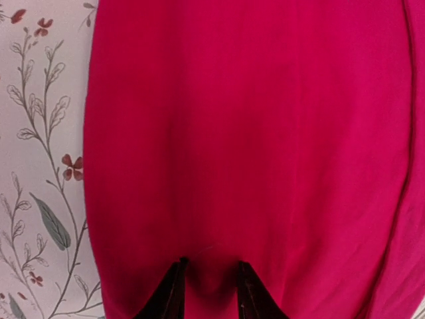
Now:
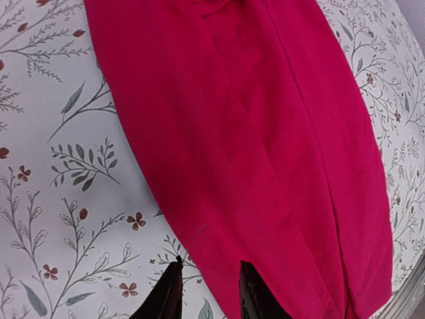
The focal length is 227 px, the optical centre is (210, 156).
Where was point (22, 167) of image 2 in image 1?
[41, 20]
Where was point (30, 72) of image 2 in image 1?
out of view
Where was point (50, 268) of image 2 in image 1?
[73, 160]
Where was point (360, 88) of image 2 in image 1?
out of view
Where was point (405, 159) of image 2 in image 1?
out of view
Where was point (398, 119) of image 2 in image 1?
out of view
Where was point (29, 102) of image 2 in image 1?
out of view
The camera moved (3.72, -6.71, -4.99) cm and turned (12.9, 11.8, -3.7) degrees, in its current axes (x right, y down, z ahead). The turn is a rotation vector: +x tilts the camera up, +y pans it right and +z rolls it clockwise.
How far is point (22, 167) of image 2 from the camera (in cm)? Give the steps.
Match in image 1: (41, 20)
Lens distortion: too large to triangulate
Depth ≈ 12.6 cm
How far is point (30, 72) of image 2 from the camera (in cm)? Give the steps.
Match in image 1: out of view, so can't triangulate
Depth ≈ 13.0 cm
